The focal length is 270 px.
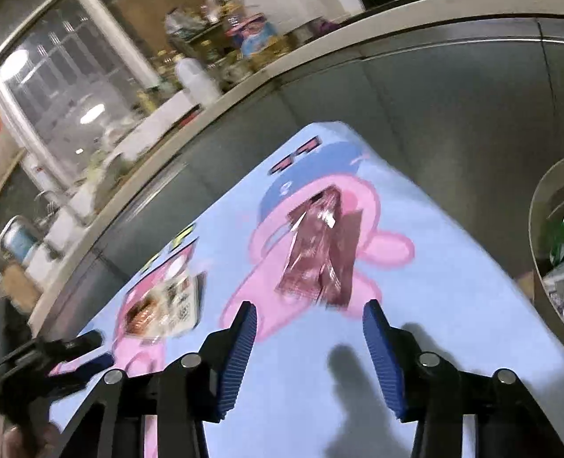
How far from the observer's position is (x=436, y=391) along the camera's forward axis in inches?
2.18

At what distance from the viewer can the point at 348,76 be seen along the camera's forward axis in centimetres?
53.8

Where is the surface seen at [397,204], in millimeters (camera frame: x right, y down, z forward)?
(84, -19, 186)

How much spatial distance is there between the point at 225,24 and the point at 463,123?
972mm

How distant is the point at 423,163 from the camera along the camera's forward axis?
1.838ft

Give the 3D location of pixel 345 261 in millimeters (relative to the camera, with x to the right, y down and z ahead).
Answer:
(44, 22, 183)

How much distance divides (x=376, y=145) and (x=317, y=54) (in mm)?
276

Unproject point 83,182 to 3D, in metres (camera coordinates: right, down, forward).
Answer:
(-0.947, -0.230, 1.030)

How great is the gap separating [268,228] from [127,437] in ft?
0.755

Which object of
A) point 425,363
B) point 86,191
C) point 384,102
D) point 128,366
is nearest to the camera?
point 425,363

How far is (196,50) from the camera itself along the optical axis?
0.966 m

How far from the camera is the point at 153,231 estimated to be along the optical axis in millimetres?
743

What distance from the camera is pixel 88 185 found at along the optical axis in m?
1.019

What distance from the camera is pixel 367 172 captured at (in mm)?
233

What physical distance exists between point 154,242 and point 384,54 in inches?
29.73

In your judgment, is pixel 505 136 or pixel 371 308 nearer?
pixel 371 308

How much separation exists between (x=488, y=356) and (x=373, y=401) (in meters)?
0.061

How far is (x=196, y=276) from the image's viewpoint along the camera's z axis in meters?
0.298

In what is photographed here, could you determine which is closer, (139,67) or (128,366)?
(128,366)

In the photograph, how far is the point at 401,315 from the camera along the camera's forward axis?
0.132 meters

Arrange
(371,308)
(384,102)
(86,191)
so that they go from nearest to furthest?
(371,308)
(384,102)
(86,191)

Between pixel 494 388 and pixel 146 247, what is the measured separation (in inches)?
32.82

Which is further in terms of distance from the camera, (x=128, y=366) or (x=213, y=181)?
(x=213, y=181)
